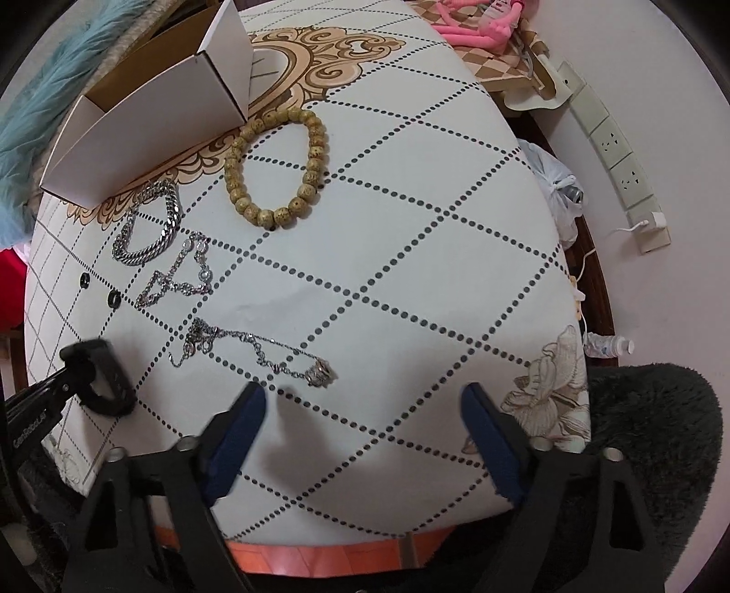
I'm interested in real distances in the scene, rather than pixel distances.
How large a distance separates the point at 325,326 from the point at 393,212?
0.219 ft

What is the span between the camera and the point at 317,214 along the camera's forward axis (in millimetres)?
140

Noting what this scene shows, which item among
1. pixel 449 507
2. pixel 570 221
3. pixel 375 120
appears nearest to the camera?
pixel 449 507

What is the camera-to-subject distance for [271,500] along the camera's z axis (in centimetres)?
12.5

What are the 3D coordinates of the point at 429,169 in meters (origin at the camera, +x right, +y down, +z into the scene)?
(0.037, -0.078, 0.139)

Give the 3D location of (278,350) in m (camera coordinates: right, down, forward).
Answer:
(-0.042, 0.020, 0.133)

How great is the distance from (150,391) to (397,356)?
6.06 inches

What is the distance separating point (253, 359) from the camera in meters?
0.134

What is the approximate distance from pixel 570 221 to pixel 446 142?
0.503 m

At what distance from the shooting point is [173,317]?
0.455 ft

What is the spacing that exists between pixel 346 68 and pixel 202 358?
0.727 feet

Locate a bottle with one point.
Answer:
(609, 346)

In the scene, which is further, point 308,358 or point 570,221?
point 570,221

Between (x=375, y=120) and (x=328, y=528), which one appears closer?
(x=328, y=528)

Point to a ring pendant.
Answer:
(273,360)

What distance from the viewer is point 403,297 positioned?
133 mm

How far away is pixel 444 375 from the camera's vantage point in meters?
0.128

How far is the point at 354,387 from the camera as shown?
0.130m

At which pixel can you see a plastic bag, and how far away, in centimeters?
(554, 182), 41.1 centimeters

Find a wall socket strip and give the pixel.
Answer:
[612, 141]

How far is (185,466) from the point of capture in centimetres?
5.8
